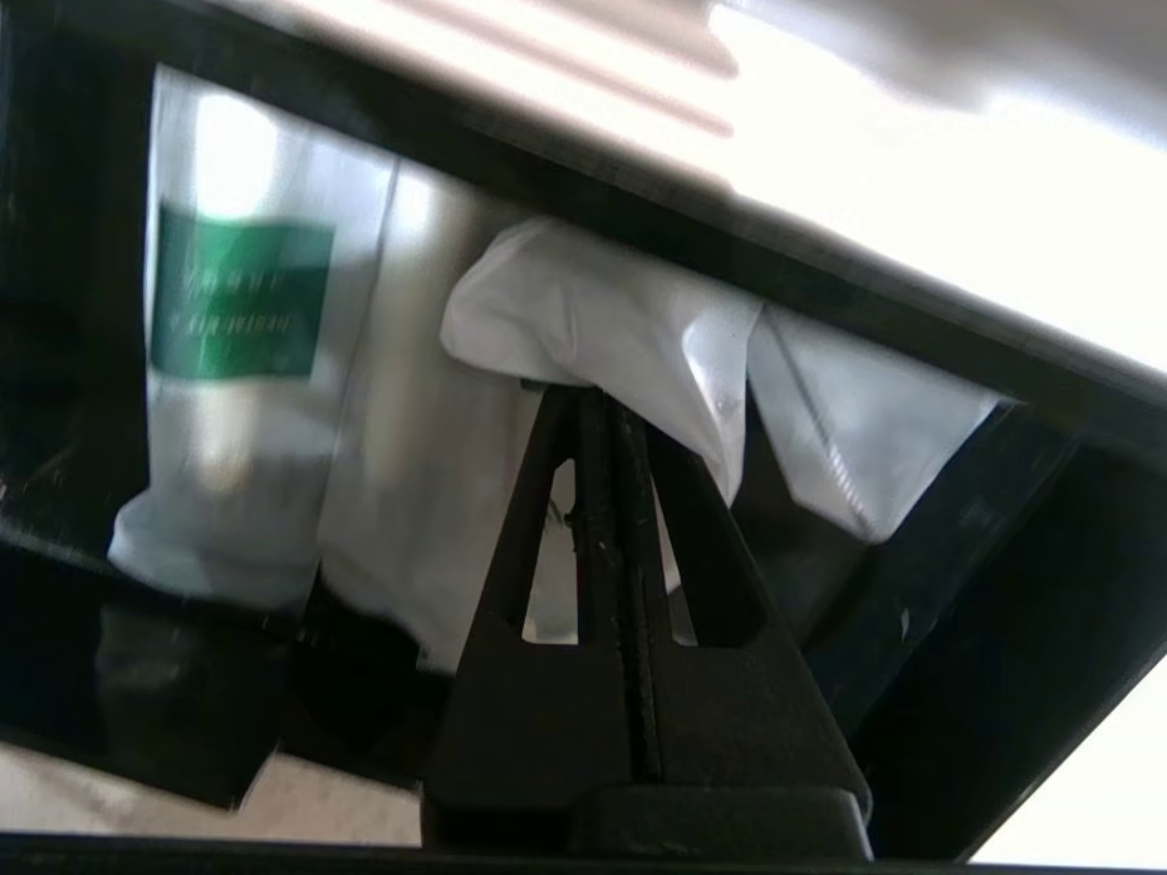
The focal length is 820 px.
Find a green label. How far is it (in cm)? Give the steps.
Pixel: (243, 270)
Edges: (155, 290), (322, 308)
Span in pixels = √((322 - 155)² + (308 - 290)²) = 168 px
Physical span ≈ 2.5 cm
Depth = focal length × physical span / span in pixels = 820 × 2.5 / 168 = 12.2 cm
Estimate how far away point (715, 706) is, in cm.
7.6
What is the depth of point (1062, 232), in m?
0.081
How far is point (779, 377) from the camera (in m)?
0.120
